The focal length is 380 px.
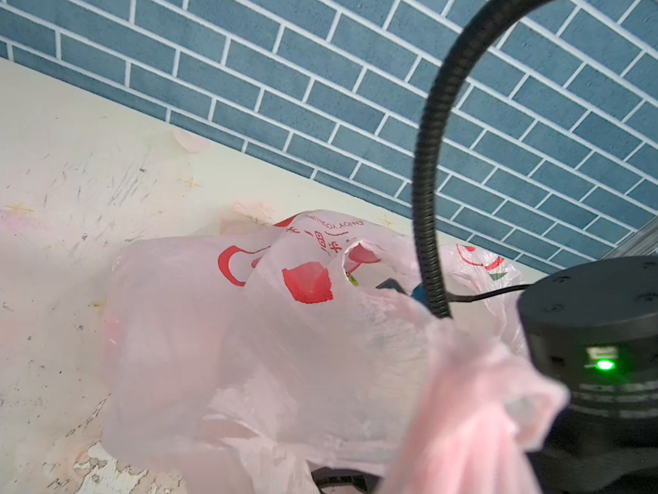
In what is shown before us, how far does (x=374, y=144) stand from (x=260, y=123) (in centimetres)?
19.5

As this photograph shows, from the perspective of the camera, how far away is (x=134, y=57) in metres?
0.563

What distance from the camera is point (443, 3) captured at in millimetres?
568

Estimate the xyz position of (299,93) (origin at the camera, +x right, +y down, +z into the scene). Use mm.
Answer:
(-50, -217, 619)

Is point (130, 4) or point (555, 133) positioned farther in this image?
point (555, 133)

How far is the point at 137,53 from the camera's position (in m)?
0.559

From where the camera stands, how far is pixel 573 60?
631mm

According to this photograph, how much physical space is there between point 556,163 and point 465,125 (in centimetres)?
19.7

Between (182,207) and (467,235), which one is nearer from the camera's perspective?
(182,207)

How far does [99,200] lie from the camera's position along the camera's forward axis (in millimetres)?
427

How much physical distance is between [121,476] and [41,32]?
22.36 inches

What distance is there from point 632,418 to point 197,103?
632 mm

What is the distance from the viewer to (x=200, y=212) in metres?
0.488

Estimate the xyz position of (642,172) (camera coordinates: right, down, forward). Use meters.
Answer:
(0.571, -0.121, 0.776)

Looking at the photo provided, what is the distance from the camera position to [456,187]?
75.0 cm

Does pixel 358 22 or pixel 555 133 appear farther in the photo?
pixel 555 133

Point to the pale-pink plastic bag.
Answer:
(283, 361)

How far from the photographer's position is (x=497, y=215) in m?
0.807
